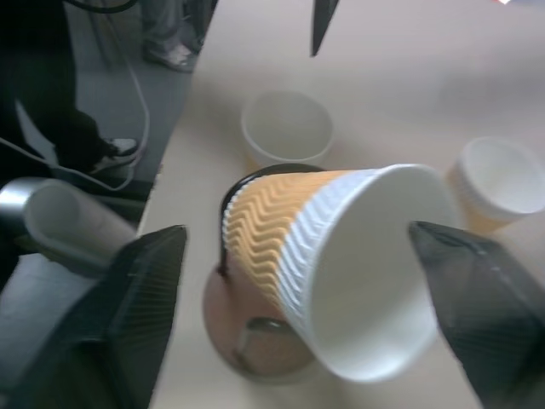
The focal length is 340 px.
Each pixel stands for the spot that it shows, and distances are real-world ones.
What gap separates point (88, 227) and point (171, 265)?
0.40 meters

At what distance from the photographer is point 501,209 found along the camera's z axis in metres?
0.26

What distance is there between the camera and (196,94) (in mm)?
380

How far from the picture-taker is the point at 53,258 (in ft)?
1.38

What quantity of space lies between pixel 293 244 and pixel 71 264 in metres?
0.42

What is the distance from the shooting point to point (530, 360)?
0.195 ft

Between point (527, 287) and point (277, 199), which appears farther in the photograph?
point (277, 199)

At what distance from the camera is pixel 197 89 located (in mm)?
384

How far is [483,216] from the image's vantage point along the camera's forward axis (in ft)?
0.91

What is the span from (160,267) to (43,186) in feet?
1.31

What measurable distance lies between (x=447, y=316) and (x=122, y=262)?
7.5 centimetres

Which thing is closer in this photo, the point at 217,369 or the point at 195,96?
the point at 217,369

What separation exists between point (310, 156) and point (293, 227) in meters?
0.15

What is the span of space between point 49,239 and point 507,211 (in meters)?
0.47

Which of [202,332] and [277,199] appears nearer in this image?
[277,199]

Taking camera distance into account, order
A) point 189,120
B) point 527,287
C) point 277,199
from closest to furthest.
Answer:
point 527,287 → point 277,199 → point 189,120

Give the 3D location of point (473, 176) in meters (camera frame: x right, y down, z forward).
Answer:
(0.157, -0.022, 0.259)

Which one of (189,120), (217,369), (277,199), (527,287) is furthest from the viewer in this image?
(189,120)

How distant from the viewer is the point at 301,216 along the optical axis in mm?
119

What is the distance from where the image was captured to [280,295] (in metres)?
0.12

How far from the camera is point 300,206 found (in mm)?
123

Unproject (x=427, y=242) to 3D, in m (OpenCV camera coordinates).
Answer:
(0.042, 0.010, 0.090)

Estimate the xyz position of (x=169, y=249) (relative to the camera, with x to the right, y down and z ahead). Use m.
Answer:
(-0.025, 0.011, 0.086)
